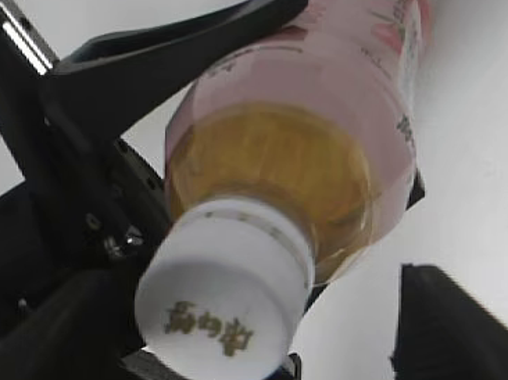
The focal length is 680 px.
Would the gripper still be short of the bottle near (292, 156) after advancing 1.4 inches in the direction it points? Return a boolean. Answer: False
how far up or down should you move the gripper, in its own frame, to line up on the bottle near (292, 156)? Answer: Up by 1.0 inches
